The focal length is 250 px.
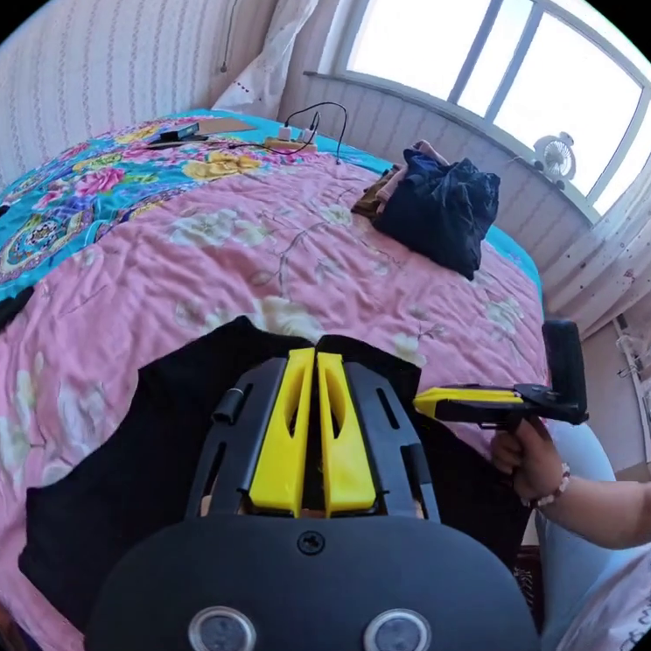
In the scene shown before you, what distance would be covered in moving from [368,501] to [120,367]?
0.876 feet

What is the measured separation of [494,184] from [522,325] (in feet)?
1.184

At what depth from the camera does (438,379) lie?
0.287 meters

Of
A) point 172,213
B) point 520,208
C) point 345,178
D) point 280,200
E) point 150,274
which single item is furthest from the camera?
point 520,208

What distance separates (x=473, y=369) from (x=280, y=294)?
291 mm

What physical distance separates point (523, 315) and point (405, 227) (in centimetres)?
34.3

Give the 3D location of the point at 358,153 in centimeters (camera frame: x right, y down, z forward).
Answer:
(12.6, -66.2, 82.1)

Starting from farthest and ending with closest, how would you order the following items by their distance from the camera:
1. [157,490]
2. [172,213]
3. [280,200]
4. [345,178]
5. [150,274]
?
[345,178], [280,200], [172,213], [150,274], [157,490]

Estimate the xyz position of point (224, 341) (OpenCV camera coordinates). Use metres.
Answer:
(-0.103, 0.015, 0.237)

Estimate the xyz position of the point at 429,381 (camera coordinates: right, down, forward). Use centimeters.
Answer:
(12.7, 6.6, 28.1)

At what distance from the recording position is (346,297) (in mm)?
335

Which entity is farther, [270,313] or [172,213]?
[172,213]

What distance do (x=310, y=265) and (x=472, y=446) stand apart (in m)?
0.324

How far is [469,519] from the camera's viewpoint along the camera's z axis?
190mm

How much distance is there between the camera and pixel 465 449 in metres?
0.234

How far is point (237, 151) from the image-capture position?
614 millimetres

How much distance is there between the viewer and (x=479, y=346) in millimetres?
350

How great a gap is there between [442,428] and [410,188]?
17.18 inches

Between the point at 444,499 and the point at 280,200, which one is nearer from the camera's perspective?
the point at 444,499

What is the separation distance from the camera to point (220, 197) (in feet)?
1.380

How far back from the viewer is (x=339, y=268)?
37.0cm

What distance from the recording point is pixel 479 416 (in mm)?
180

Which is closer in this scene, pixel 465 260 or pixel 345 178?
pixel 465 260
